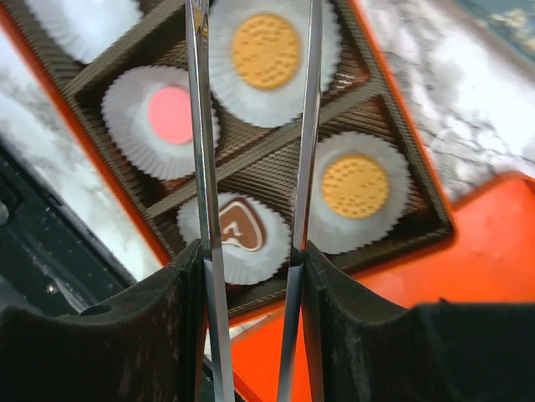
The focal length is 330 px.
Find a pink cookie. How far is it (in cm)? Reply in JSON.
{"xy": [170, 108], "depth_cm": 25.6}
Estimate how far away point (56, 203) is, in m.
0.335
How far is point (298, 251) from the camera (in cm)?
12.9
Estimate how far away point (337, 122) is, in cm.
23.0
